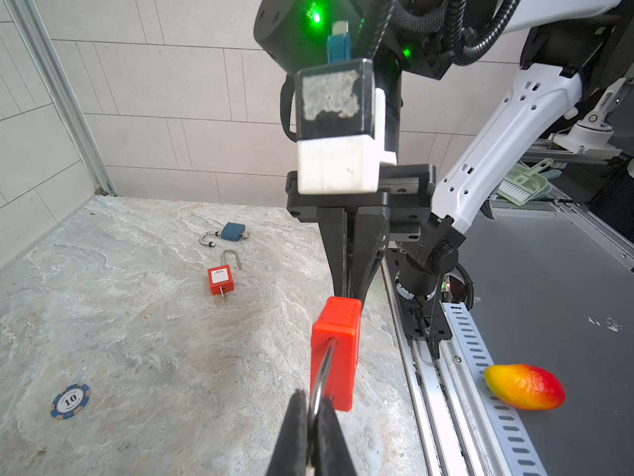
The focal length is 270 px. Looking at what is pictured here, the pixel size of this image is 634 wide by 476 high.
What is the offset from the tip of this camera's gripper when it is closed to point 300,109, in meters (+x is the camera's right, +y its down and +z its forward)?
(-0.002, -0.104, 0.019)

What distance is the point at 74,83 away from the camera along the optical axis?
59.1 cm

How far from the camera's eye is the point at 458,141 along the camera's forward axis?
2.210 feet

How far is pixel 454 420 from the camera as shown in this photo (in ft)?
1.100

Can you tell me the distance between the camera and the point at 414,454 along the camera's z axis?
0.302 m

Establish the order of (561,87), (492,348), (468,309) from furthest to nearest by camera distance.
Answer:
1. (468,309)
2. (492,348)
3. (561,87)

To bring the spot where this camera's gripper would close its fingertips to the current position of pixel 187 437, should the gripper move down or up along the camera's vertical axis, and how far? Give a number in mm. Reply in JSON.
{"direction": "down", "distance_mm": 162}

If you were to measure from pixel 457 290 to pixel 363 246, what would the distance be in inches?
15.87

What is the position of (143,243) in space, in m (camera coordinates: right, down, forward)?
(-0.368, 0.012, 0.545)

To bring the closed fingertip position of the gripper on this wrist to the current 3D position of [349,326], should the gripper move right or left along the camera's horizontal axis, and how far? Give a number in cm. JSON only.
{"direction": "right", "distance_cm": 2.0}

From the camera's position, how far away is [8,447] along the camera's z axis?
27.0 cm

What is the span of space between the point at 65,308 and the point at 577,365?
2.634 feet

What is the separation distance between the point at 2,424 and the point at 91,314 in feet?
0.503

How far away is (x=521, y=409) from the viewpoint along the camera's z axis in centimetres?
34.6

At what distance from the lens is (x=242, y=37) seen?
0.554m

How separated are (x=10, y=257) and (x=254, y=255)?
48.7 cm

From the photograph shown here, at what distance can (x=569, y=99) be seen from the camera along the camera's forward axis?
326mm

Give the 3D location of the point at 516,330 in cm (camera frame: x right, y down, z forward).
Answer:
(32.3, 14.2, 44.0)

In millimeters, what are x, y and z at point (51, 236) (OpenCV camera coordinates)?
(-570, -4, 543)

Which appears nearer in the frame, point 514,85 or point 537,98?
point 537,98

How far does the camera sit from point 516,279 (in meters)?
0.530

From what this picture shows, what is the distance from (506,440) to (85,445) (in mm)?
493

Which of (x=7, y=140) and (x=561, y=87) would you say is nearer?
(x=561, y=87)

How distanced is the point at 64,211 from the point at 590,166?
5.622 ft

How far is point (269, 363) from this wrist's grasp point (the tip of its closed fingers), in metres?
0.307

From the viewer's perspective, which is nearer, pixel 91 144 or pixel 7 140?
pixel 7 140

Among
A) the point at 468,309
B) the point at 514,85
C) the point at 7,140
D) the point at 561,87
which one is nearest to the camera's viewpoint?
the point at 561,87
